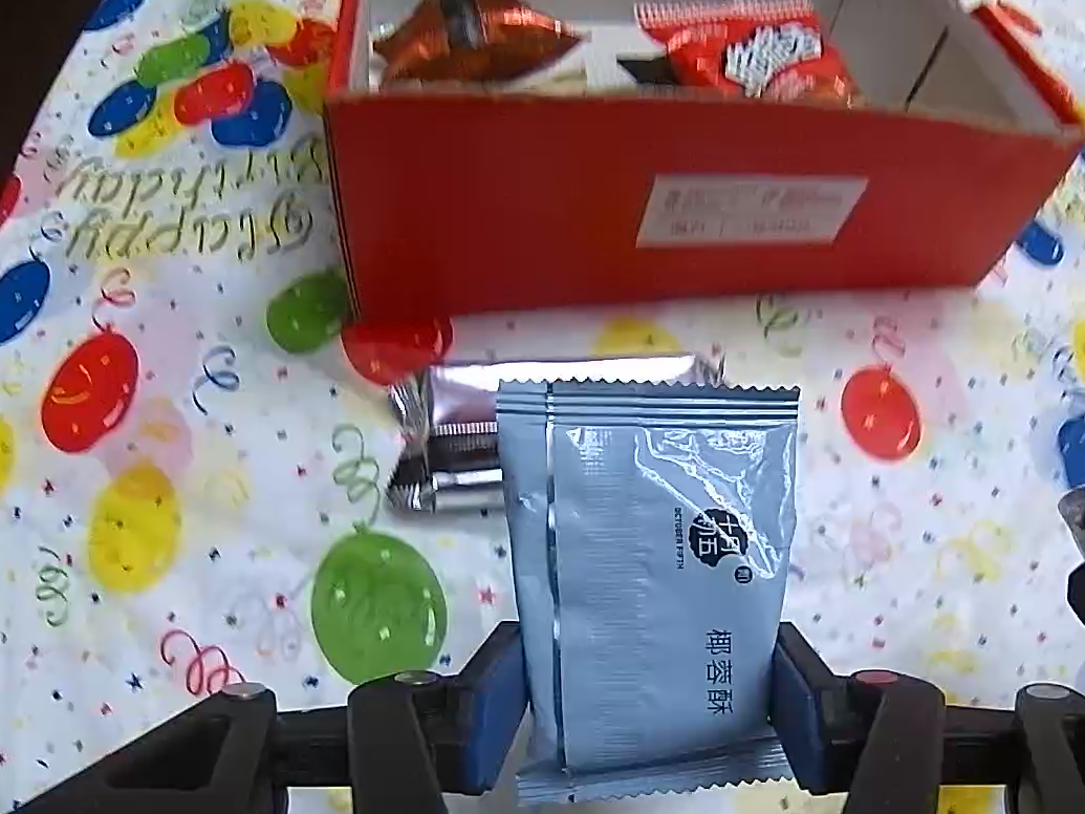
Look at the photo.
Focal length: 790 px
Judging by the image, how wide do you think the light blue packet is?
Approx. 5.0 cm.

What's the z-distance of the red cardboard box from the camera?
Approx. 23.2 cm.

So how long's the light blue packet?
Approx. 7.9 cm.

